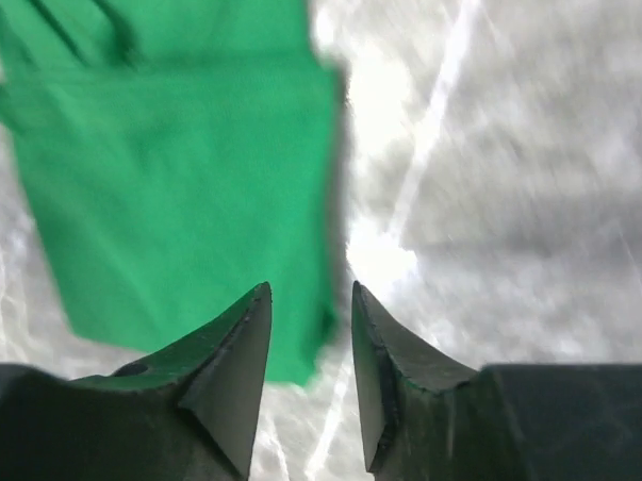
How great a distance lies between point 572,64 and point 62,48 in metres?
0.25

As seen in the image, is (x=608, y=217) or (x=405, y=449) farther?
(x=608, y=217)

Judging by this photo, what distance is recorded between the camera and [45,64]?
235 millimetres

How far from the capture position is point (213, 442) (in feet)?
0.25

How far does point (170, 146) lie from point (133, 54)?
0.164 ft

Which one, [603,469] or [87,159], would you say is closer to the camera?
[603,469]

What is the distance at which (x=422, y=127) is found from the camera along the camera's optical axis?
0.18 metres

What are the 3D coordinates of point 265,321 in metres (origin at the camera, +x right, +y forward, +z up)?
(-0.018, 0.138, -0.027)

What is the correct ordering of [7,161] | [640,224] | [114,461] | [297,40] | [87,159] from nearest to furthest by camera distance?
1. [114,461]
2. [640,224]
3. [297,40]
4. [87,159]
5. [7,161]

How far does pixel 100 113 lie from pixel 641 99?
9.84 inches

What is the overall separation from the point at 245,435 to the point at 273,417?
169 mm

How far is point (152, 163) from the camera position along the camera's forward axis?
229 millimetres

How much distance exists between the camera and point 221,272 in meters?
0.23

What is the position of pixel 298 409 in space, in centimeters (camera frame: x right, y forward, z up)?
(-1.4, 25.1, -10.2)

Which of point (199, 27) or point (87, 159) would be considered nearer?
point (199, 27)

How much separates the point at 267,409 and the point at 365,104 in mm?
189

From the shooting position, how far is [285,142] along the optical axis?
0.20 metres

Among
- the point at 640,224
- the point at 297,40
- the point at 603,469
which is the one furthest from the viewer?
the point at 297,40

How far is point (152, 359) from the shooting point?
83mm

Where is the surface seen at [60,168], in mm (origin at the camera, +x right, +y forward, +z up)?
(-157, 250, 43)

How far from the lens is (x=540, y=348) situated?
0.19 metres

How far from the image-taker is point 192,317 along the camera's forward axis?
0.24 m
